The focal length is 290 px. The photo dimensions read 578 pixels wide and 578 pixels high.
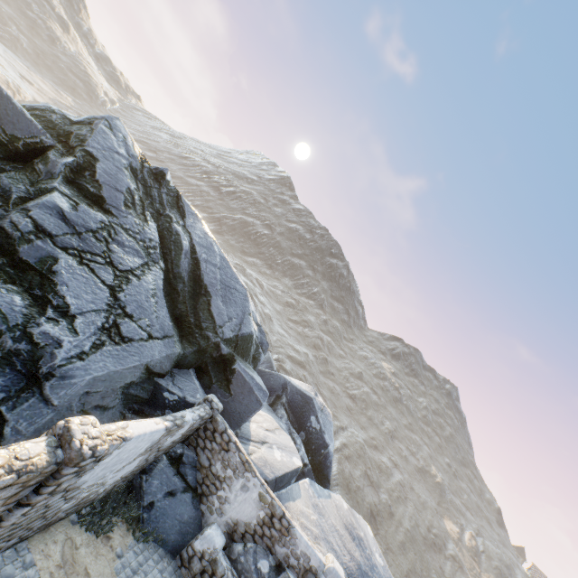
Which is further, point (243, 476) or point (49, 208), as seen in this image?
point (243, 476)

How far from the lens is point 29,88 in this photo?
59250 millimetres

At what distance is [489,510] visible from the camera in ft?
238

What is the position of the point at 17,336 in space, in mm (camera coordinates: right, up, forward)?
(-6445, -1126, 6863)

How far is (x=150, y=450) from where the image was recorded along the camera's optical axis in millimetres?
7559

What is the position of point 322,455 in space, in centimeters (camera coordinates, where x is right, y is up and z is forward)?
(209, -1026, 1780)

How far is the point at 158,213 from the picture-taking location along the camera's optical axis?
1303 cm

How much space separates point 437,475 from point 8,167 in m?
74.3

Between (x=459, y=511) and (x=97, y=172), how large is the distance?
247 ft

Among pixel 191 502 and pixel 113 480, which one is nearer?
pixel 113 480

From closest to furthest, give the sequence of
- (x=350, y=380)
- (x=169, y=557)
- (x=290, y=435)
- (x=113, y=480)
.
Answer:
1. (x=113, y=480)
2. (x=169, y=557)
3. (x=290, y=435)
4. (x=350, y=380)

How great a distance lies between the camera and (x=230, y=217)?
79.9 metres

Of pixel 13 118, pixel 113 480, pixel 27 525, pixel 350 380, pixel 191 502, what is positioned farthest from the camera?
pixel 350 380

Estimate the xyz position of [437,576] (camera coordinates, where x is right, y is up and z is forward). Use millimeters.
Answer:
(17575, -34027, 34188)

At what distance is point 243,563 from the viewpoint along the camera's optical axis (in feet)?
28.5

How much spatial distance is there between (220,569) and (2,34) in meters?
111

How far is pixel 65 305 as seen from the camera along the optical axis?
7.72 meters

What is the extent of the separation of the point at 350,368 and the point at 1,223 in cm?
6480

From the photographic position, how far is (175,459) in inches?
373

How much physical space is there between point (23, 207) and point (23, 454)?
25.3ft

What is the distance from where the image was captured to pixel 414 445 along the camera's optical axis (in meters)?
61.7

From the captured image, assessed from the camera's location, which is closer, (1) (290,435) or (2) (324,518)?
(2) (324,518)

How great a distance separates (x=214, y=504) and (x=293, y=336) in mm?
44698
